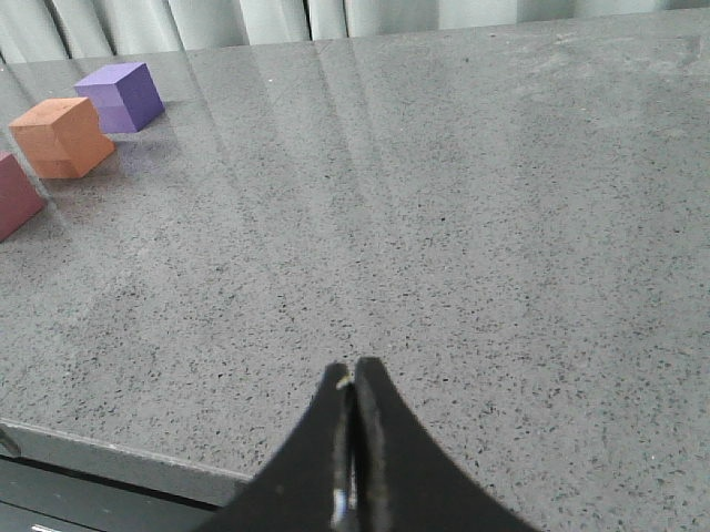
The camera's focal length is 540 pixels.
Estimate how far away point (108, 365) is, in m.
0.349
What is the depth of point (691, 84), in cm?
49.0
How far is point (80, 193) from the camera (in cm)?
54.1
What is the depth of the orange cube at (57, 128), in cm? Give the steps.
Real size: about 9.0 cm
Edges: (41, 102), (85, 173)
Size in the image = sqrt((85 - 41)^2 + (173 - 102)^2) = 84 px
Distance from the camera = focal length * real size / size in the image = 540 * 9.0 / 84 = 57.9 cm
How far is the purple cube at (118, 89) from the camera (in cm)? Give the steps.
Real size: about 8.2 cm
Edges: (104, 67), (142, 126)
Size in the image = sqrt((142 - 104)^2 + (126 - 67)^2) = 70 px
Distance from the camera = focal length * real size / size in the image = 540 * 8.2 / 70 = 63.3 cm
